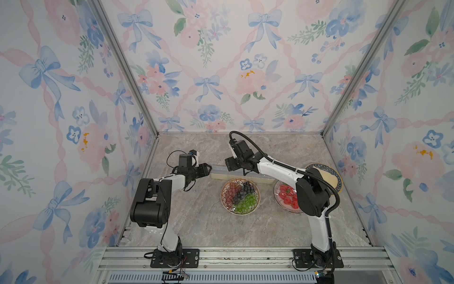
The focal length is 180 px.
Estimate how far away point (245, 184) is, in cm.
92.8
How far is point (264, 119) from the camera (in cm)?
119.4
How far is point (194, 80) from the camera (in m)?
0.98
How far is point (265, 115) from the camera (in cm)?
115.8
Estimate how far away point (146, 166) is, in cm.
112.0
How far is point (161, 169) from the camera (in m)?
1.05
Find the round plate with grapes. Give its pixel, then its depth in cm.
(241, 191), 89.6 cm
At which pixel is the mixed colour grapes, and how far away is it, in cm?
(236, 192), 92.6 cm
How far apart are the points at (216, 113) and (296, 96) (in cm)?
50.2
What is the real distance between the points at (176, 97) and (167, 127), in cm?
27.4
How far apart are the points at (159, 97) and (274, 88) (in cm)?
68.3
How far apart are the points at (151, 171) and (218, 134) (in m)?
0.49
